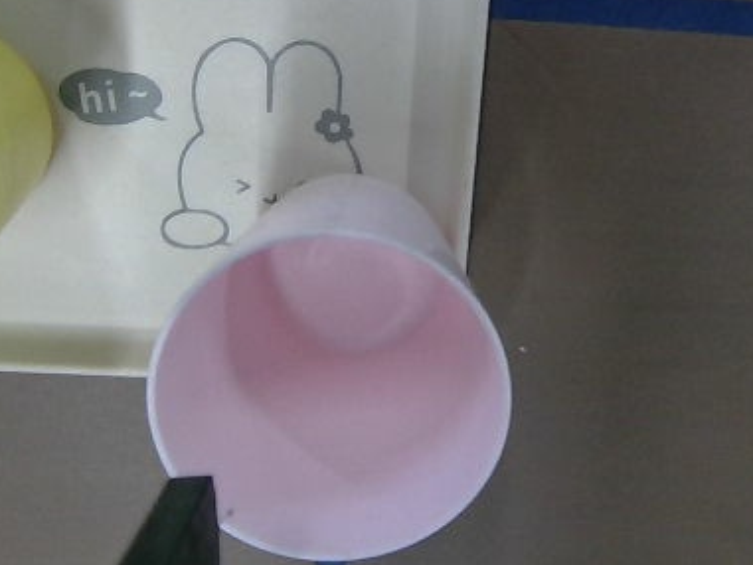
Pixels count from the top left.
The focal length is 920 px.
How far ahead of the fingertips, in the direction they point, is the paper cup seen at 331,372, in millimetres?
109 millimetres
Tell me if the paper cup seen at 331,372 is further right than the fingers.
nope
